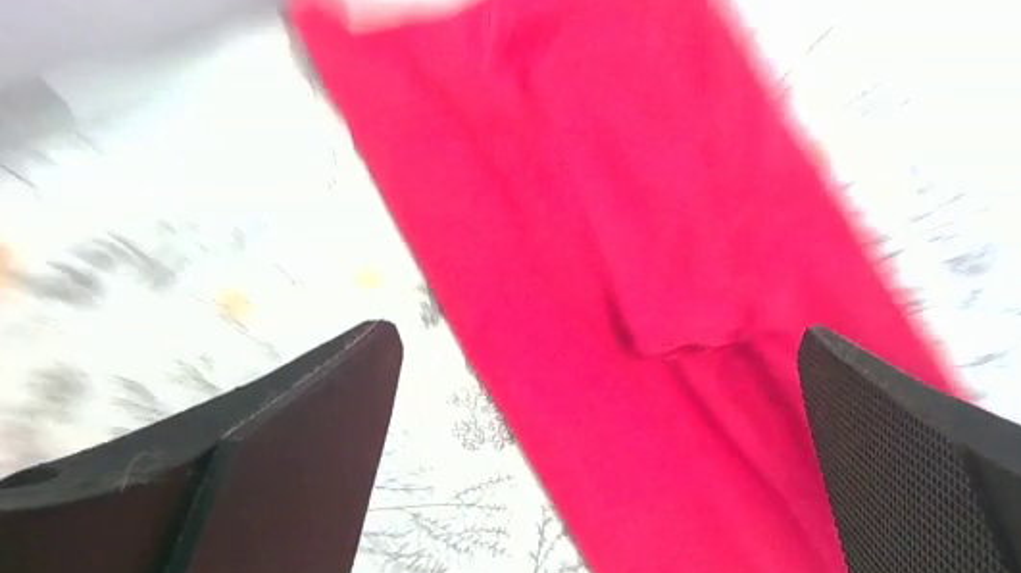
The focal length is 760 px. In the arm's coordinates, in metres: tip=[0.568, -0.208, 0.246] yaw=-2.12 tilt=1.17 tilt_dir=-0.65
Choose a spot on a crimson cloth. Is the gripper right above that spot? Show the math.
Crimson cloth: pixel (618, 218)
Going straight down, the gripper lands at: (489, 416)
Offset right in the picture ≈ 0.058 m
Offset up in the picture ≈ 0.098 m
Picture right, in the arm's axes = (cos(yaw), sin(yaw)) = (cos(-2.12), sin(-2.12)) = (-0.522, -0.853)
Picture up, in the arm's axes = (-sin(yaw), cos(yaw)) = (0.853, -0.522)
Move = offset right * picture right + offset up * picture up = 0.058 * (-0.522, -0.853) + 0.098 * (0.853, -0.522) = (0.053, -0.101) m
Target = tip + move = (0.568, -0.208) + (0.053, -0.101) = (0.621, -0.309) m
Distance to move = sqrt(0.053^2 + (-0.101)^2) = 0.114 m
Lined up (within 0.02 m)? 0.114 >= 0.02, so no
